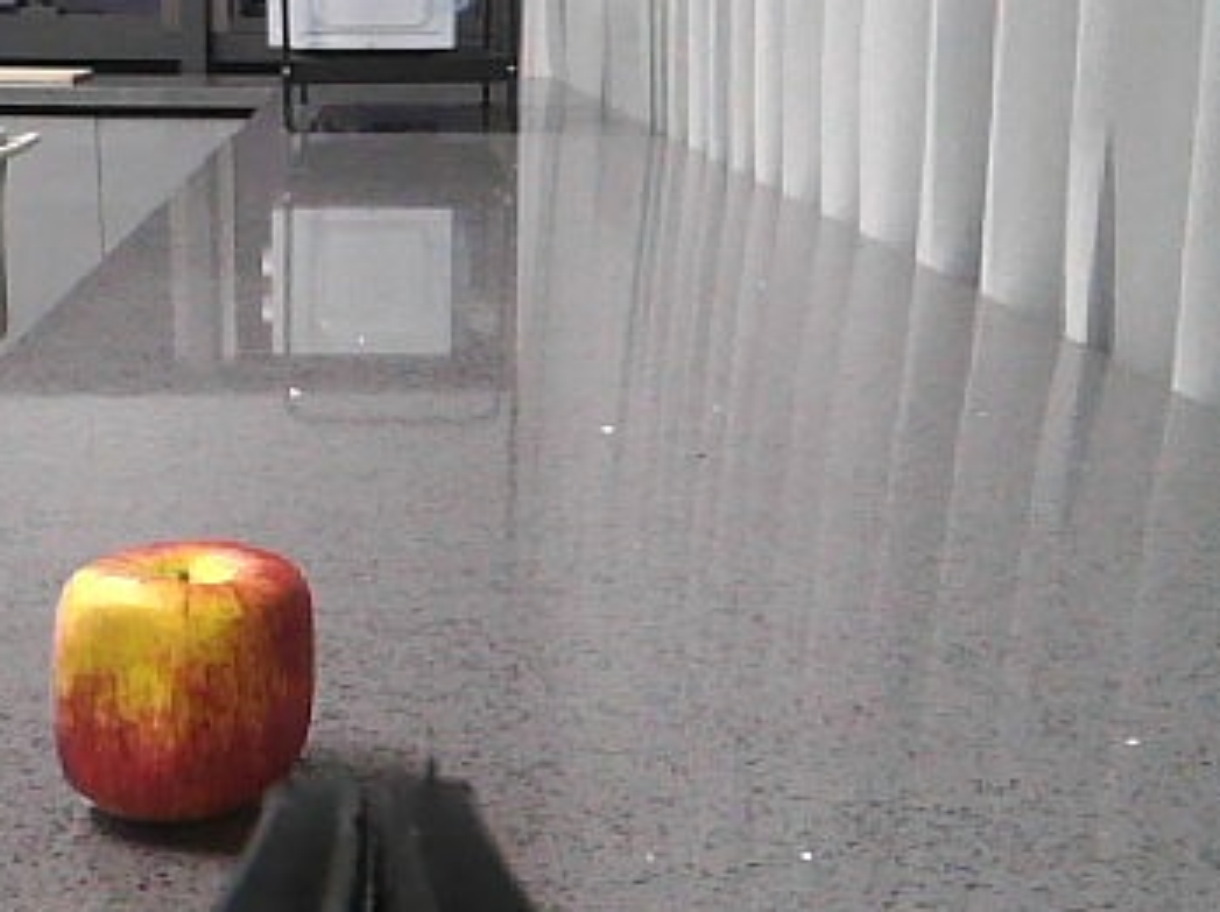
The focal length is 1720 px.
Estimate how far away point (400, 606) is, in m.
0.616
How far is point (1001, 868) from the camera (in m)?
0.430
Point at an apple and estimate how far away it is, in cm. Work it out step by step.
Location: (183, 679)
Edge pixels: (185, 543), (185, 822)
Size in the image = 822 - 543 = 279 px
Actual size ≈ 7.4 cm
Depth = focal length * actual size / size in the image = 1720 * 7.4 / 279 = 45.6 cm
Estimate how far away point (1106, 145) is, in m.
1.100
